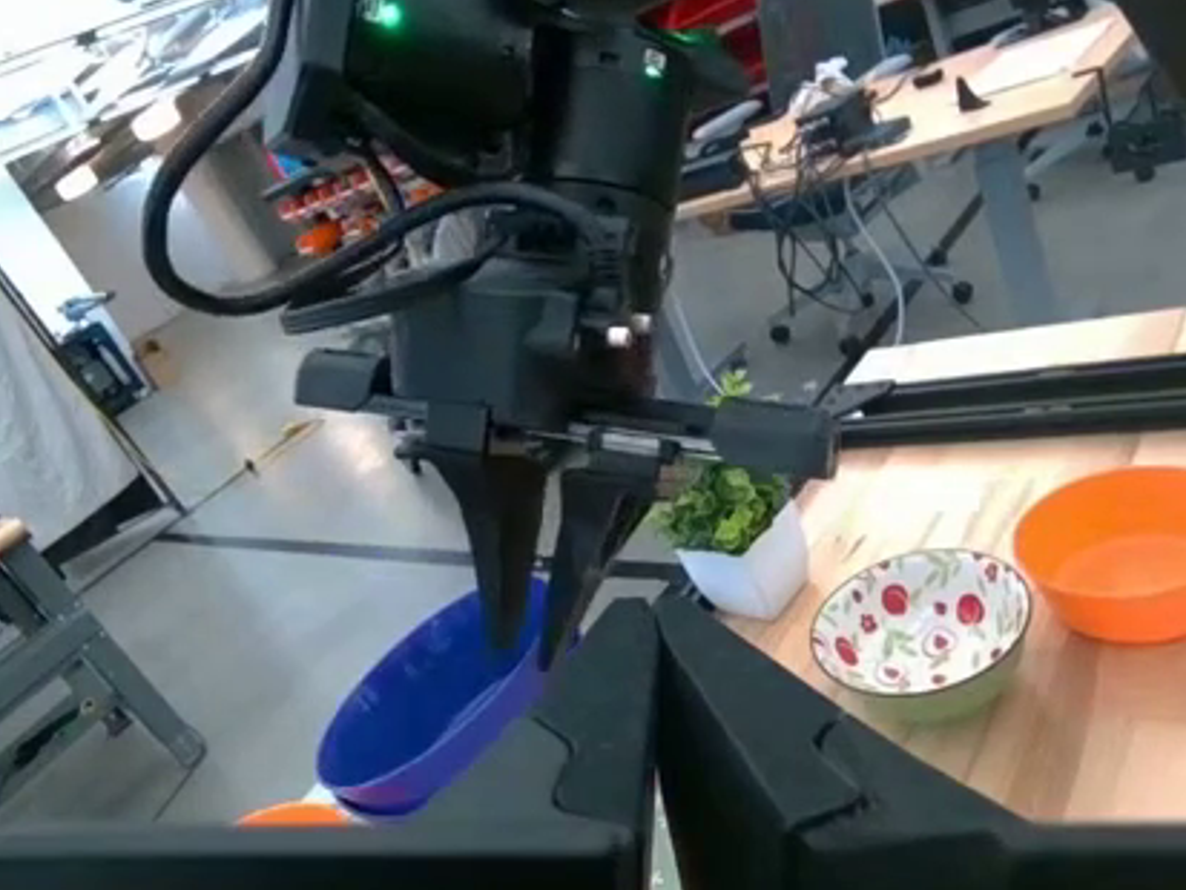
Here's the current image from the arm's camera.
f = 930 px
Which sits further from the lens, the patterned bowl seen at [926, 618] or the blue bowl seen at [446, 690]? Format: JSON
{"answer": "patterned bowl"}

how wide would u say the patterned bowl seen at [926, 618] is
Answer in meters. Format: JSON
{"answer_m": 0.112}

How far apart are the patterned bowl seen at [926, 618] and the blue bowl seen at [446, 690] in real space, point to point in meters? Format: JSON
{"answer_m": 0.302}

